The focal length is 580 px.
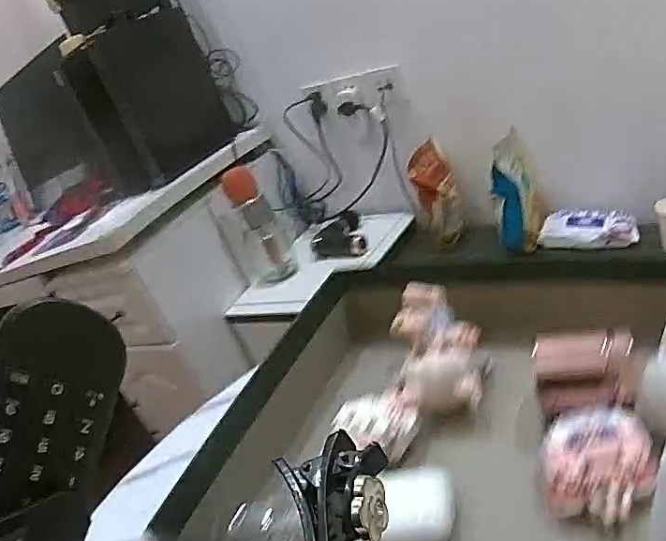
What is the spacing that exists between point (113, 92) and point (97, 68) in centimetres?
6.4

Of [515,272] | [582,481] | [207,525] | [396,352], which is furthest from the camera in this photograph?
[396,352]

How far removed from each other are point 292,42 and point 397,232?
1.656 ft

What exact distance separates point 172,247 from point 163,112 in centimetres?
30.9

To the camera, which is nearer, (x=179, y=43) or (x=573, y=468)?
(x=573, y=468)

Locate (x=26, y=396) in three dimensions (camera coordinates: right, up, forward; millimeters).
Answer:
(-88, -31, 147)

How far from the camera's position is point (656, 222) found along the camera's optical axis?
3.488 ft

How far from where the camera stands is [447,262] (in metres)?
0.376

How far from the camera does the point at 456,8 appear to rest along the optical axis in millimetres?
1059

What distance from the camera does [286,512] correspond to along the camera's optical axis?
0.876 ft

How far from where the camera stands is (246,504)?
0.301 meters

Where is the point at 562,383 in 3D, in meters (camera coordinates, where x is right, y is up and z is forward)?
(0.116, -0.053, 0.272)

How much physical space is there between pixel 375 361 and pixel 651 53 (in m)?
0.905

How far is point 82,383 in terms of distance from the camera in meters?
0.158

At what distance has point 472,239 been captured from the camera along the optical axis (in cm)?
121.8

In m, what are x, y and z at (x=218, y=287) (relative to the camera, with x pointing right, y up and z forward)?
(-0.244, -0.031, 1.232)

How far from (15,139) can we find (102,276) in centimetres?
85.6

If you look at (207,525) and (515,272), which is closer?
(207,525)

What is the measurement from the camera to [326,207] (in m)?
1.448

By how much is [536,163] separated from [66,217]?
1112 mm

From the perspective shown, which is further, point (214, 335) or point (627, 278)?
point (214, 335)

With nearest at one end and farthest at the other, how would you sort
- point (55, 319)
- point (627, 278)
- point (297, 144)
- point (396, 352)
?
point (55, 319) → point (627, 278) → point (396, 352) → point (297, 144)

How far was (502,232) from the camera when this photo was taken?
1.110 metres
